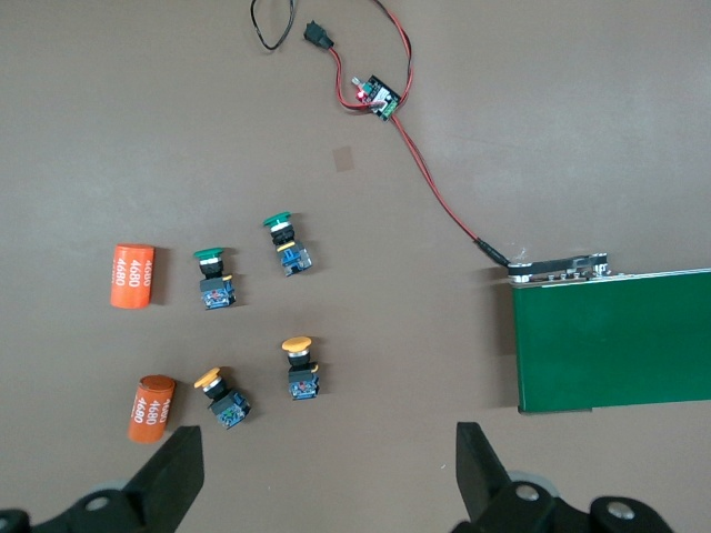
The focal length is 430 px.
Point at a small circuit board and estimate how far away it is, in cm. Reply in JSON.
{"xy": [371, 91], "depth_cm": 53.8}
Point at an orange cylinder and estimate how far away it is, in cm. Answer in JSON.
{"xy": [131, 274], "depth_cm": 55.1}
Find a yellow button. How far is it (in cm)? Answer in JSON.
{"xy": [294, 344], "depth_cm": 56.4}
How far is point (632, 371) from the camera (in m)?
0.488
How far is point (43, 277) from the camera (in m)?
0.603
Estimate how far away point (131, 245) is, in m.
0.560
